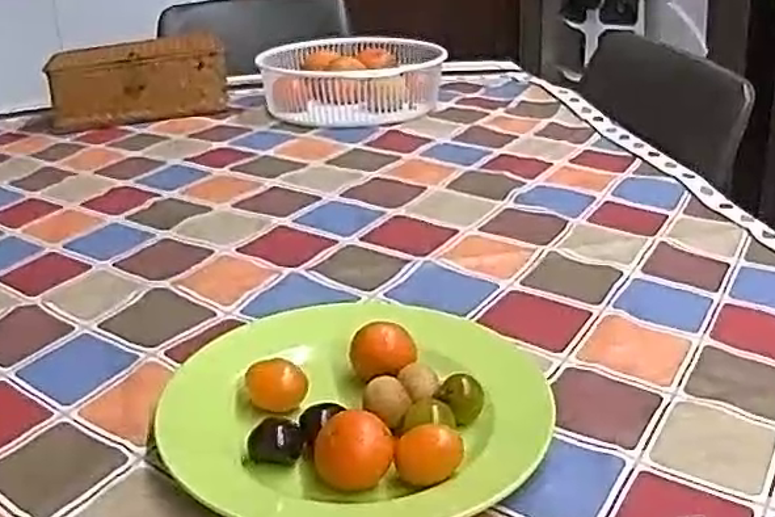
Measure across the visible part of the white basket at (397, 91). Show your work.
Real size ≈ 22.9 cm
Opposite edges: (262, 82), (438, 82)
Size in pixels = 438 - 262 = 176 px
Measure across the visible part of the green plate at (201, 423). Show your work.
Real size ≈ 21.8 cm
Opposite edges: (156, 448), (552, 398)
Size in pixels = √((552 - 156)² + (448 - 398)²) = 399 px
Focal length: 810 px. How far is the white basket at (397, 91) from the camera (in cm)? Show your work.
Distance from the camera = focal length · real size / size in pixels = 810 · 22.9 / 176 = 105.4 cm
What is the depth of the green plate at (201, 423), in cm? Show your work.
Distance from the camera = focal length · real size / size in pixels = 810 · 21.8 / 399 = 44.3 cm
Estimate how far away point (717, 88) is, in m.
0.802
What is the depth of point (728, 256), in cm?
63.0
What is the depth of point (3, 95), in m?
2.020
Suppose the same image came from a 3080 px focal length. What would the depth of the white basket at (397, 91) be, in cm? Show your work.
Distance from the camera = focal length · real size / size in pixels = 3080 · 22.9 / 176 = 400.8 cm
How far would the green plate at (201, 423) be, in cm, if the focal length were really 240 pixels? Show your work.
Distance from the camera = focal length · real size / size in pixels = 240 · 21.8 / 399 = 13.1 cm
